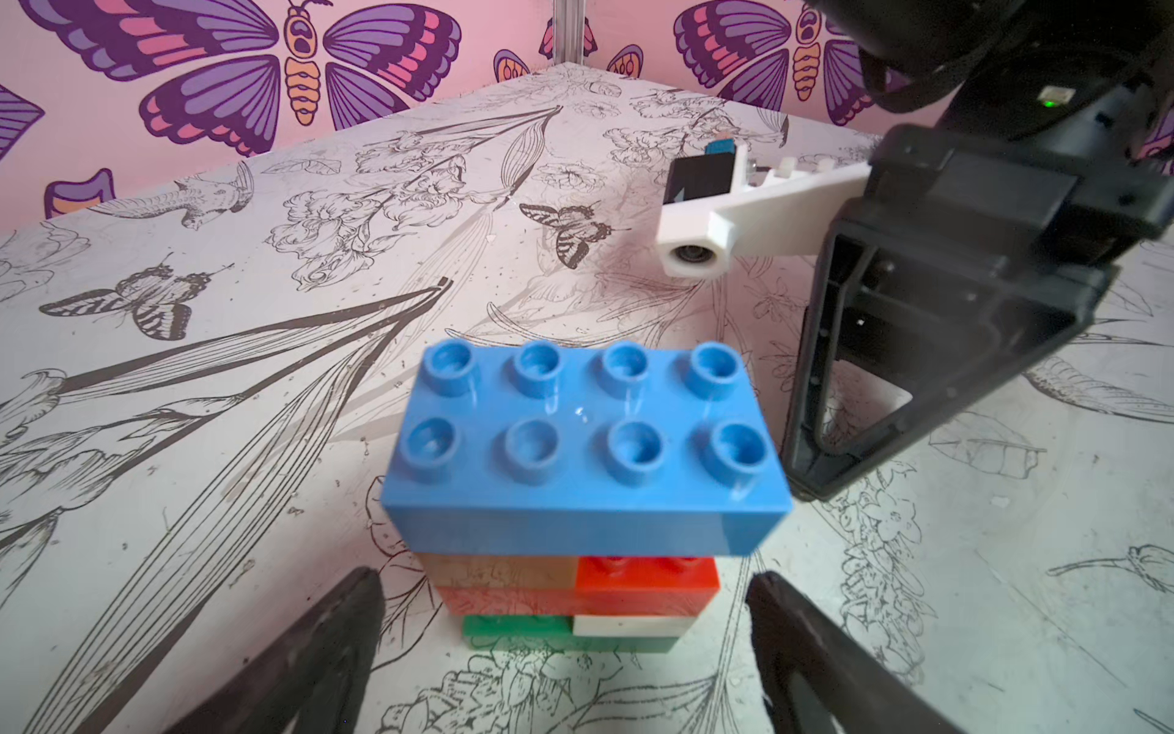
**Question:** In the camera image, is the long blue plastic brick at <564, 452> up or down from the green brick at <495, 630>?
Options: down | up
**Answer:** up

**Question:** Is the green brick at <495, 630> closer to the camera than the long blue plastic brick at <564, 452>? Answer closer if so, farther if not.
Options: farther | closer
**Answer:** farther

